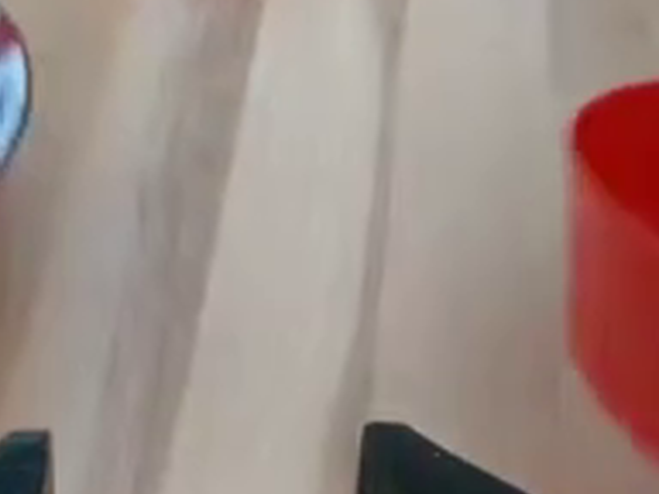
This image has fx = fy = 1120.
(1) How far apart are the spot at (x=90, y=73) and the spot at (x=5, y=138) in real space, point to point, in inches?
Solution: 3.6 inches
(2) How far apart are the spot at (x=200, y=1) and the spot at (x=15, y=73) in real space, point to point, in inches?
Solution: 4.6 inches
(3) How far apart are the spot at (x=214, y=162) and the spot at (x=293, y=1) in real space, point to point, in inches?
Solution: 3.1 inches
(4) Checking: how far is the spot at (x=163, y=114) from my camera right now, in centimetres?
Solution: 34.6 centimetres
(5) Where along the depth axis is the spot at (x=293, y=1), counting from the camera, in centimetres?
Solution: 38.5 centimetres
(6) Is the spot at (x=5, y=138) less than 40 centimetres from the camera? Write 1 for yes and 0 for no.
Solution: 1
